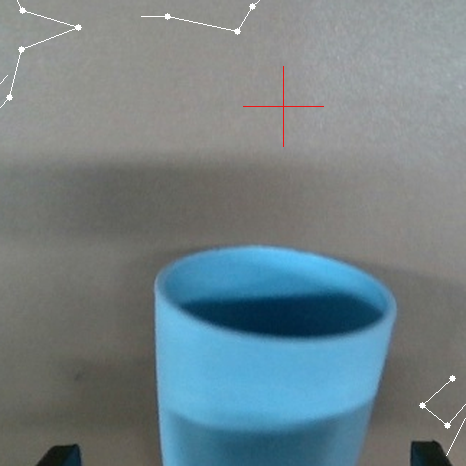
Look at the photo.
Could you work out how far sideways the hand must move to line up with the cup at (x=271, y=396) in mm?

Right by 7 mm.

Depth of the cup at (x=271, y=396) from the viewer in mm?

156 mm.

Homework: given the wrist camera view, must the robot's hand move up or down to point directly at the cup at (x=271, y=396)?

Up.

